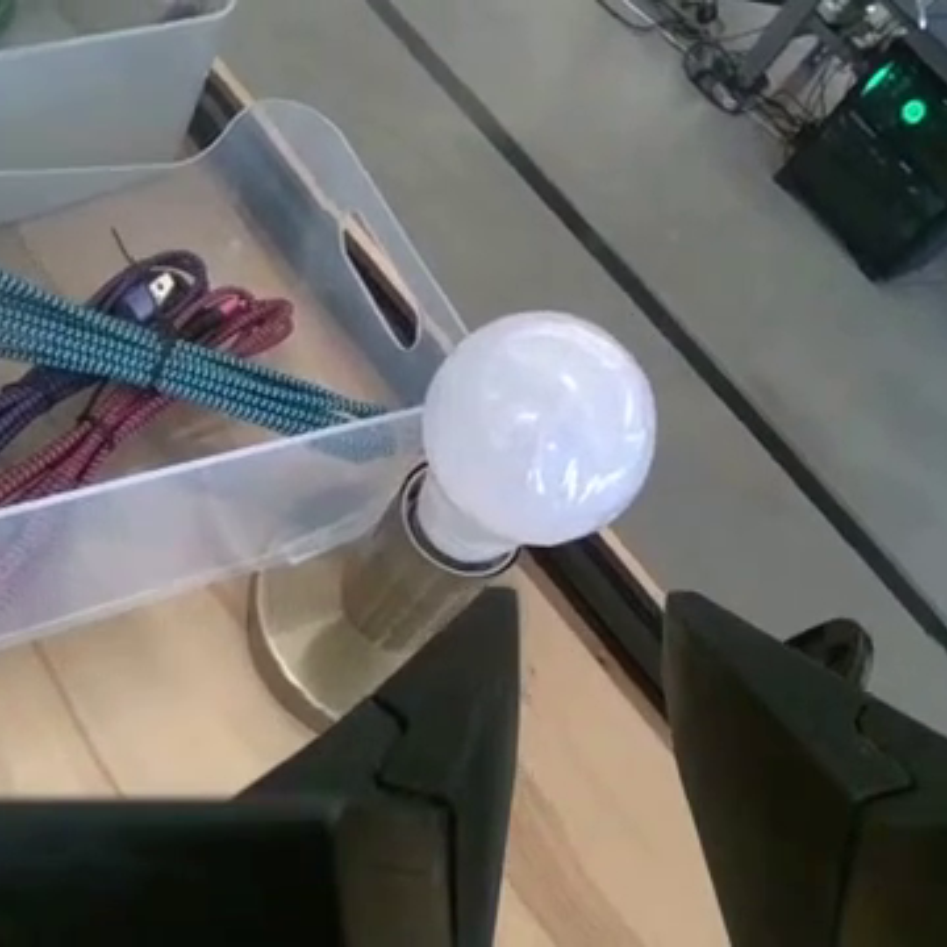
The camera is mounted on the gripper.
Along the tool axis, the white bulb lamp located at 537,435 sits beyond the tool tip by 4 in.
